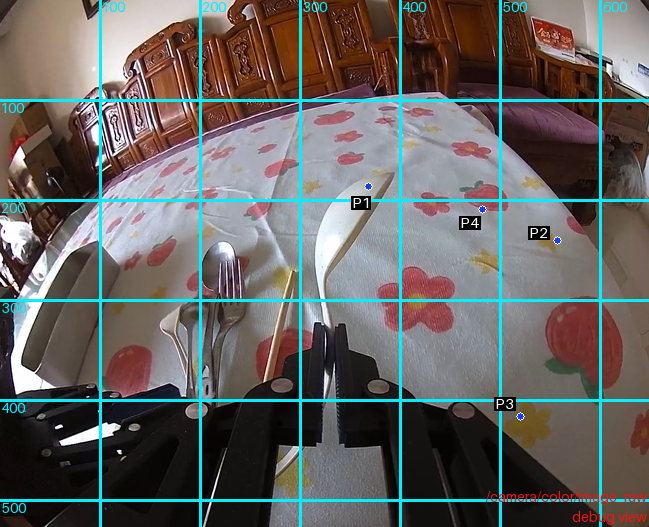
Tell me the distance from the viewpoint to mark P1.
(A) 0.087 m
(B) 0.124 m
(B) 0.124 m

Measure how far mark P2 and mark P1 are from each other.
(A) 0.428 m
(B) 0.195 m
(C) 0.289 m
(B) 0.195 m

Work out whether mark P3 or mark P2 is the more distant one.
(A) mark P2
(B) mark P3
(A) mark P2

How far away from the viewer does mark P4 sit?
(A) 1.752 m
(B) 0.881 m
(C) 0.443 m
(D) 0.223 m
(D) 0.223 m

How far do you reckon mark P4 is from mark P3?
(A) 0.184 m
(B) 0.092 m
(A) 0.184 m

